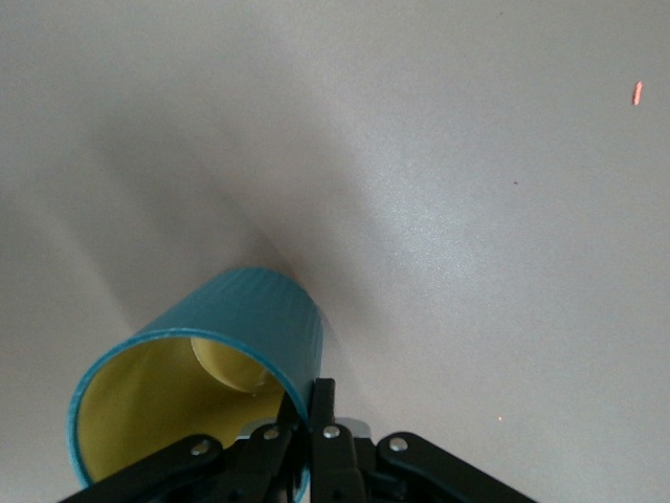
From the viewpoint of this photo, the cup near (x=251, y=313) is 0.149 m away.
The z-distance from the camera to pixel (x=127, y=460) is 0.149 m.
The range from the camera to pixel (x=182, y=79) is 0.207 m.
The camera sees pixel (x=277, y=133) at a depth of 0.211 m.
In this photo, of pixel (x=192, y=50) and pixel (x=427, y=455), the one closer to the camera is pixel (x=427, y=455).
